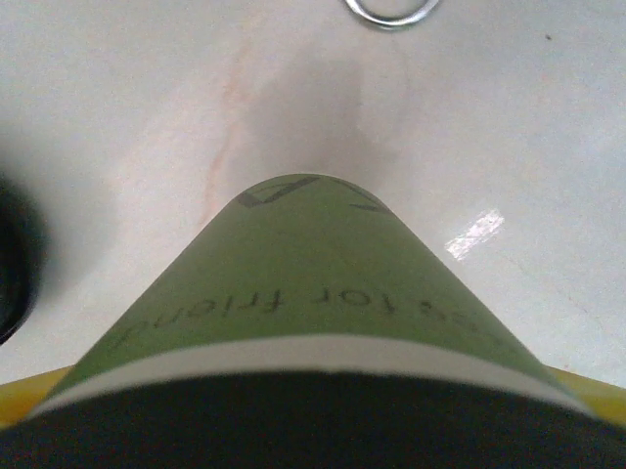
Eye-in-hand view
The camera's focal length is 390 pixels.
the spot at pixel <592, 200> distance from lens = 6.2 in
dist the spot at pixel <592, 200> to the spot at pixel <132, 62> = 7.5 in
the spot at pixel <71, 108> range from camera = 5.9 in
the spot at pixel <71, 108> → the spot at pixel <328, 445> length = 6.4 in
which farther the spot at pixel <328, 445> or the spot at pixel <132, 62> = the spot at pixel <132, 62>
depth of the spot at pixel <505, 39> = 5.4 in
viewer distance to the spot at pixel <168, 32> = 5.5 in
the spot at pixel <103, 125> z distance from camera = 6.0 in
